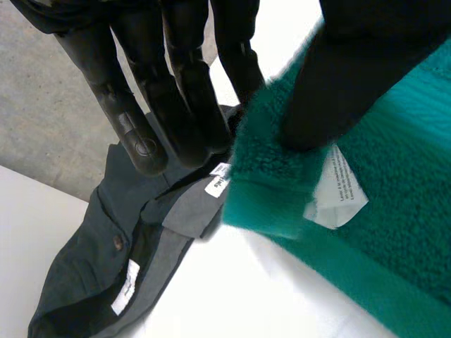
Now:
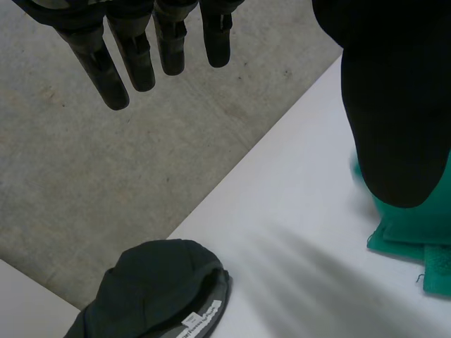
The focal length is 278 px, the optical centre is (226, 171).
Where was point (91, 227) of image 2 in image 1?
[84, 118]
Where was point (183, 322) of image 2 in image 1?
[212, 173]
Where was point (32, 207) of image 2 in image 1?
[8, 101]
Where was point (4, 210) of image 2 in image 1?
out of view
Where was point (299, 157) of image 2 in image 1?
out of view
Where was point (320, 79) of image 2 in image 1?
out of view
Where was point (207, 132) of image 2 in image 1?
out of view
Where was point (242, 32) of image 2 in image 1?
out of view
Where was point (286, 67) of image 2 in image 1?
out of view
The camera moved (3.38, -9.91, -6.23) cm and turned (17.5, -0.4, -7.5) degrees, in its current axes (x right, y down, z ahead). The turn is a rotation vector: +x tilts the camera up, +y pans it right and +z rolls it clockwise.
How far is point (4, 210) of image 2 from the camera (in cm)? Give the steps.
In image 1: out of view, so can't triangulate
Estimated depth ≈ 57.8 cm
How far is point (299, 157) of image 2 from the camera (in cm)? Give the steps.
In image 1: out of view, so can't triangulate
Estimated depth ≈ 48.9 cm
